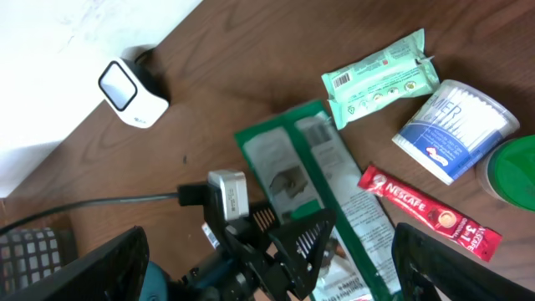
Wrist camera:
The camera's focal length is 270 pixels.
Question: To list the green pack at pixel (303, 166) ahead of the pale green wipes packet at pixel (394, 74) when naming things across the image from one edge to the other, which edge, right or left, do you begin at?
Answer: Left.

Question: Passing an item from the spot of the green pack to the spot of the pale green wipes packet at pixel (394, 74), which image direction does it move: left or right?
Answer: Right.

Question: If a gradient fades the image to black at its top edge, which of the pale green wipes packet at pixel (394, 74) or the green pack would be dimmed more?
Answer: The pale green wipes packet.

